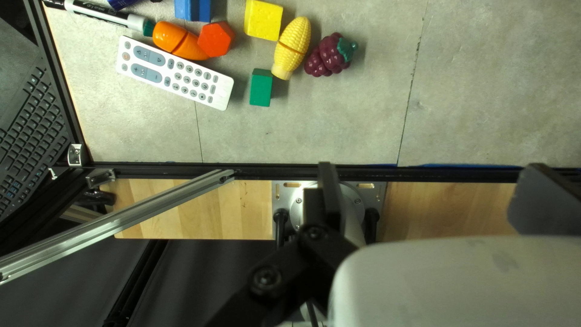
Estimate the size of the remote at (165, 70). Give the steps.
True size ≈ 14.9 cm
Edges: (118, 53), (230, 95)
Size in pixels = √((230 - 118)² + (95 - 53)²) = 120 px
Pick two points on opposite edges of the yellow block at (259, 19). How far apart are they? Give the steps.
True size ≈ 4.3 cm
Edges: (244, 17), (280, 22)
Size in pixels = √((280 - 244)² + (22 - 17)²) = 36 px
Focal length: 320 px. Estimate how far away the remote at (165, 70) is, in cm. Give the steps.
Depth = focal length × true size / size in pixels = 320 × 14.9 / 120 = 39.7 cm
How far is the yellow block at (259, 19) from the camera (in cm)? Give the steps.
Depth = focal length × true size / size in pixels = 320 × 4.3 / 36 = 38.2 cm
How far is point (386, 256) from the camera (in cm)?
7.8
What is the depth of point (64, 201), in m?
0.425
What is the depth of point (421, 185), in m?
0.533
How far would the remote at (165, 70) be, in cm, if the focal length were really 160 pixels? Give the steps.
Depth = focal length × true size / size in pixels = 160 × 14.9 / 120 = 19.9 cm
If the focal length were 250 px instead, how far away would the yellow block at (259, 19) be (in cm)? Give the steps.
Depth = focal length × true size / size in pixels = 250 × 4.3 / 36 = 29.9 cm
